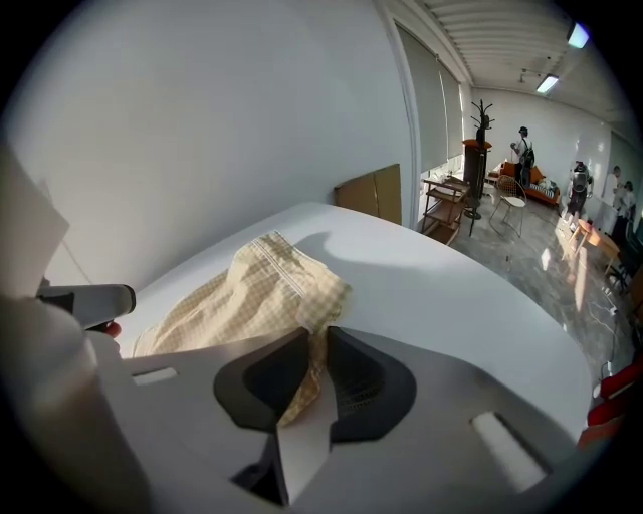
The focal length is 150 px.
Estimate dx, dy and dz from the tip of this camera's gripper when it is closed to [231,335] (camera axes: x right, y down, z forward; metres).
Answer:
(-0.082, 0.028, 0.020)

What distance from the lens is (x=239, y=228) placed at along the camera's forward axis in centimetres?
49.7

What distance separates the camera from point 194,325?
0.14 meters

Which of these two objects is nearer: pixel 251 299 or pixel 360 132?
pixel 251 299

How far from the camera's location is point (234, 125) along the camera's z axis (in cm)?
35.0

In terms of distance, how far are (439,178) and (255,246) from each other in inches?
105.94

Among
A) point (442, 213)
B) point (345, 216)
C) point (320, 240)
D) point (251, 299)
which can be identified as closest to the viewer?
point (251, 299)

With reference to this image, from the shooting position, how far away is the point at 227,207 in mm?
447

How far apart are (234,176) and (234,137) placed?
0.420 ft

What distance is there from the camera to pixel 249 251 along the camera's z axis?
181 mm

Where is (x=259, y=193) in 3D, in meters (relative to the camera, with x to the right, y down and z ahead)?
(-0.218, -0.217, 0.491)

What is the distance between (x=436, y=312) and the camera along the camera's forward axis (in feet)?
0.37

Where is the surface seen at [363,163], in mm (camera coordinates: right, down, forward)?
(216, -476, 702)

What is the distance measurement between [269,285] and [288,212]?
0.967 feet

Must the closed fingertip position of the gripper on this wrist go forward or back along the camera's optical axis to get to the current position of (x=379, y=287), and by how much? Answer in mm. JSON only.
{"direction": "forward", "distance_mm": 44}

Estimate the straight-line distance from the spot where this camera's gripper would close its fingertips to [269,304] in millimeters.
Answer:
56

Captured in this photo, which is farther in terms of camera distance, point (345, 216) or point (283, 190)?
point (283, 190)

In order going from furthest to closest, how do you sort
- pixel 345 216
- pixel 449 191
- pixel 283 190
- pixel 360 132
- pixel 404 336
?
pixel 449 191, pixel 360 132, pixel 283 190, pixel 345 216, pixel 404 336

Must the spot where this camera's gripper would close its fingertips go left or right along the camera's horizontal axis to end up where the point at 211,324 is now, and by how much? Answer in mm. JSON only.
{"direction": "left", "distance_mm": 113}

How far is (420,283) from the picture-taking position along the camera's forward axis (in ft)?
0.45

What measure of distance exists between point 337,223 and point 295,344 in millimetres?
229

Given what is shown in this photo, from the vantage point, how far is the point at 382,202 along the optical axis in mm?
870

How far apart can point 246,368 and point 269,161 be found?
0.57 metres

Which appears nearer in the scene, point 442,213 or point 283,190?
point 283,190

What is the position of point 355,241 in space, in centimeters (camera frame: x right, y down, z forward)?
(5.0, -2.0, 22.1)

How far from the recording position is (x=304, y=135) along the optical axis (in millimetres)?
489

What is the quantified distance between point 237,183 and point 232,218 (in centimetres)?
12.0
